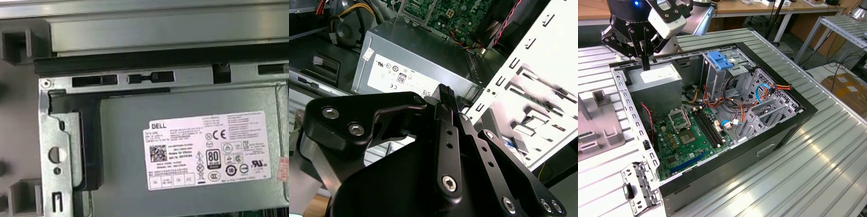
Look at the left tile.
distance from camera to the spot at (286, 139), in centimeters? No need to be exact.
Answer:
22 centimeters
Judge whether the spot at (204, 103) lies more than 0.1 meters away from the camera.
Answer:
yes
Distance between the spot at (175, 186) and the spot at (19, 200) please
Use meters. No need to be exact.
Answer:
0.19 meters
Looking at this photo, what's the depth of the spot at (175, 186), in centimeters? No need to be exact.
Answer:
22 centimeters
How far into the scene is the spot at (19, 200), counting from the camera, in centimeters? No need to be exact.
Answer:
33 centimeters
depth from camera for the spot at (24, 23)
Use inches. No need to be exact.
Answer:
14 inches
